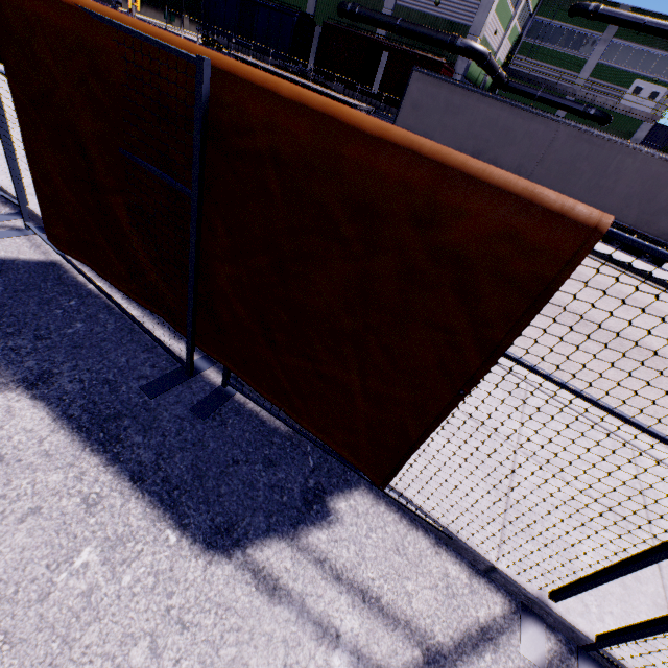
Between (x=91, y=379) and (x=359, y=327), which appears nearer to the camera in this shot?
(x=359, y=327)

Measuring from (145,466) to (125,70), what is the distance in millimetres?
2472

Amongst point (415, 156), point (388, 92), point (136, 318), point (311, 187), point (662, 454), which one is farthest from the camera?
point (388, 92)

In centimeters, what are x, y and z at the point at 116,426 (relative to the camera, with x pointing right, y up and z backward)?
(-159, -68, -245)

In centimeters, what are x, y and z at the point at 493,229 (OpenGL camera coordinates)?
(66, 43, -138)

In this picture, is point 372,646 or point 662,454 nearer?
point 372,646

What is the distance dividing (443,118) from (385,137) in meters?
19.3

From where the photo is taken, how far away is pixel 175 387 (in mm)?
2844

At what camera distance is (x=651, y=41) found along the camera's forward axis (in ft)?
106

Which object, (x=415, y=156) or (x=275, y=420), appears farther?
(x=275, y=420)

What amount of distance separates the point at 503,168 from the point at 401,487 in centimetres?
1837

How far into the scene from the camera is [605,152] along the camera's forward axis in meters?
14.2

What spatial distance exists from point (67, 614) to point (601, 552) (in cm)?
363

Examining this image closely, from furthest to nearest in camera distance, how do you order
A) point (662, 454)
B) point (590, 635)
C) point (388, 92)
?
point (388, 92)
point (662, 454)
point (590, 635)

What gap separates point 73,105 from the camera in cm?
229

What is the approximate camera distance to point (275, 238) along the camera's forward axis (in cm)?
193

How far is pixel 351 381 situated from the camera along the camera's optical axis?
2094 millimetres

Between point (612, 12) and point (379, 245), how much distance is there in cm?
5002

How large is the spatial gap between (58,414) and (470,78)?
39434 mm

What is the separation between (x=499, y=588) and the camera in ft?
7.78

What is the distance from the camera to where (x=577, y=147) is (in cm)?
1462

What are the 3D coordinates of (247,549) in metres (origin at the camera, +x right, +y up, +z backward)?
(-0.54, -1.36, -2.10)

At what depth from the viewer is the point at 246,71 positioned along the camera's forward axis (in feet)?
5.42
